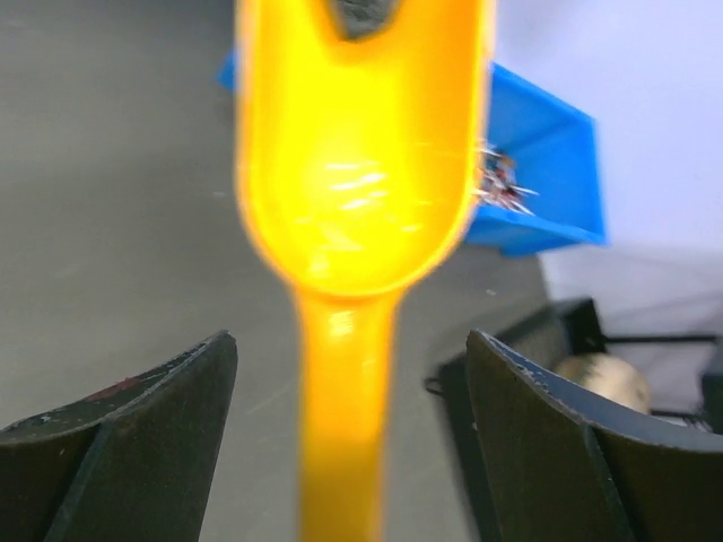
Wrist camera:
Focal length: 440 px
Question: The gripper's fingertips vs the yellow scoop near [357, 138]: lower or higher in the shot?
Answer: Lower.

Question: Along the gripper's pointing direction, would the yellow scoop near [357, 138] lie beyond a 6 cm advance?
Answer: No.

